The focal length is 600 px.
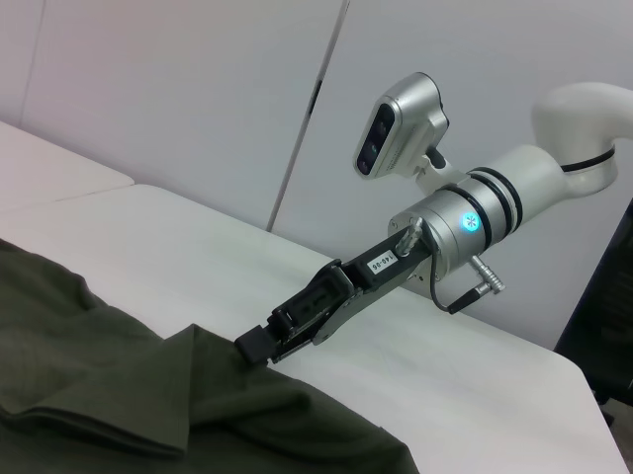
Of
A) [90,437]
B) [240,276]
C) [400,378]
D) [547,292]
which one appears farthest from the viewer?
[547,292]

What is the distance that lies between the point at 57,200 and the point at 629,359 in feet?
5.698

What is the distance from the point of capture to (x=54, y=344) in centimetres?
37.4

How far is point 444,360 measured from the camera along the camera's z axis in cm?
58.2

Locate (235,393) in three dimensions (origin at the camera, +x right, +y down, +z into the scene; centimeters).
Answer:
(-4.5, 9.2, 36.2)

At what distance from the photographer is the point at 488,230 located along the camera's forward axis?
0.449 meters

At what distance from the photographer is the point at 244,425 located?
354 mm

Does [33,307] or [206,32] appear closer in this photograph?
[33,307]

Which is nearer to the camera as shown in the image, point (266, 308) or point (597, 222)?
point (266, 308)

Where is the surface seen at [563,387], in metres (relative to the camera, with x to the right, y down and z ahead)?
(0.258, 0.150, 0.622)

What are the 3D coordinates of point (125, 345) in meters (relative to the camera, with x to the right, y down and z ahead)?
(-0.117, 0.066, 0.383)

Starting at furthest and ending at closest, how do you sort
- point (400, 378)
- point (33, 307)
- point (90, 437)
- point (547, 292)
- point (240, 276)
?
point (547, 292) → point (240, 276) → point (400, 378) → point (33, 307) → point (90, 437)

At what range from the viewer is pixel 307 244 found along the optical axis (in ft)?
2.547

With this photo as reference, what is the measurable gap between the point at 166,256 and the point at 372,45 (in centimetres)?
34.0

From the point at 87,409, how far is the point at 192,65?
541 millimetres

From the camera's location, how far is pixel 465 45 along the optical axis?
0.677 meters

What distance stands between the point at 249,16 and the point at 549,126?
0.403 m

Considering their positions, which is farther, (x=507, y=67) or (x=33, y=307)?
(x=507, y=67)

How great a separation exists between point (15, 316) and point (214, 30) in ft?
1.555

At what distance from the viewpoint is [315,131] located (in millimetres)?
742

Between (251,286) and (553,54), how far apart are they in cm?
41.1

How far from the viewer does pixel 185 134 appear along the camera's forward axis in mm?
788

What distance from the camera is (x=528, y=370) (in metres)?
0.632
